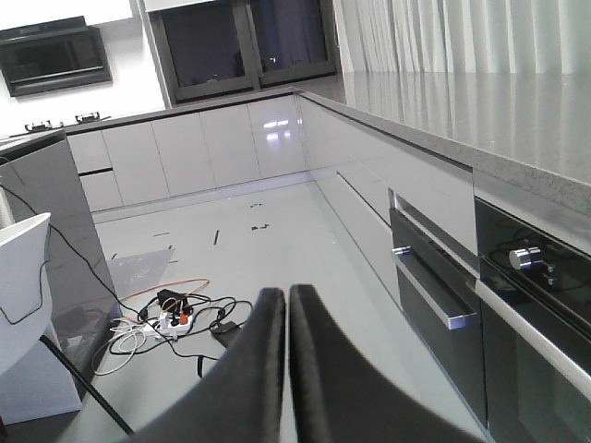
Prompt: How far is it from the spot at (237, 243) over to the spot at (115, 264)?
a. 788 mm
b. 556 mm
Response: a.

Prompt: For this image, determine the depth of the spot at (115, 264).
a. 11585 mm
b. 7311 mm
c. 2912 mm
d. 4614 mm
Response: c.

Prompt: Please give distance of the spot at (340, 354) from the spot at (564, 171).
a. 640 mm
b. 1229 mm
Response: a.

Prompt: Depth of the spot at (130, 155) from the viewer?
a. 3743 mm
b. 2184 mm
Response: a.

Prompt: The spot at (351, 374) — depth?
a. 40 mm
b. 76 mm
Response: b.

